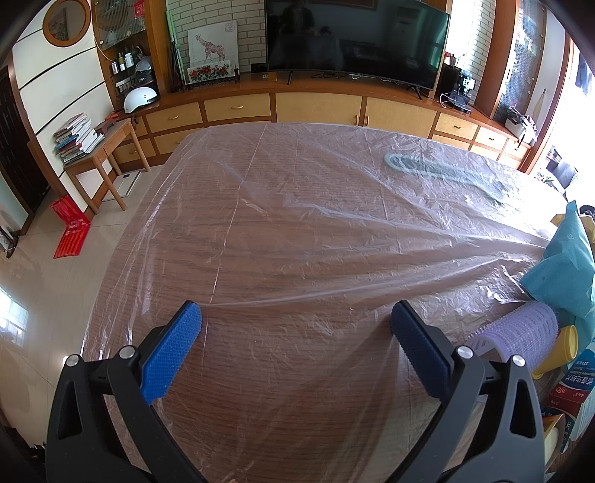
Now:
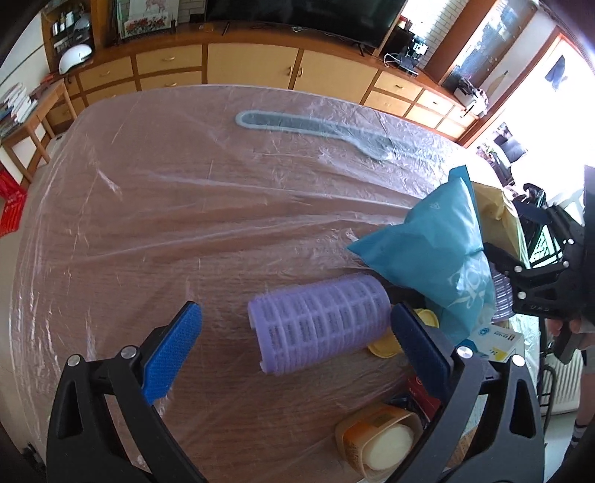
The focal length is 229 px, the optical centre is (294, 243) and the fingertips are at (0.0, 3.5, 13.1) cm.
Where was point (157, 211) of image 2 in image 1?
[346, 251]
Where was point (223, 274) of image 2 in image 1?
[429, 318]
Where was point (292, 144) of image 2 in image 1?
[442, 189]
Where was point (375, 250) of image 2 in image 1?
[537, 280]
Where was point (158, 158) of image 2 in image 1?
[321, 193]
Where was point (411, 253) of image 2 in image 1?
[564, 278]
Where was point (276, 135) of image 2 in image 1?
[427, 180]
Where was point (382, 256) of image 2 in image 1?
[543, 285]
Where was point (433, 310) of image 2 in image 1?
[574, 324]
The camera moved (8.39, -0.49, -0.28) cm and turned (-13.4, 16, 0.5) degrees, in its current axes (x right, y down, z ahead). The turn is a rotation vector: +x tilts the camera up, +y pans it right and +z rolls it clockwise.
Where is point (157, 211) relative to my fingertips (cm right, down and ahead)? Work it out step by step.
Same point in image 1: (346, 251)
Lens distortion: too large to triangulate
Depth ≈ 13.4 cm
Right of the camera ≈ -9.2 cm
Down from the camera ≈ -2.2 cm
Offset = (right, down, depth) − fingertips = (-9.2, -2.2, 13.4) − (0.0, 3.5, 13.1) = (-9.2, -5.7, 0.3) cm
Would the fingertips close on that exact spot? no
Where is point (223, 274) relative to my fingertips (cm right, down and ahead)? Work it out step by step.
Same point in image 1: (429, 318)
Lens distortion: too large to triangulate
Depth ≈ 13.1 cm
Right of the camera ≈ -4.2 cm
Down from the camera ≈ 1.9 cm
Offset = (right, down, depth) − fingertips = (-4.2, 1.9, 13.1) − (0.0, 3.5, 13.1) = (-4.2, -1.6, 0.0) cm
Would the fingertips close on that exact spot? maybe
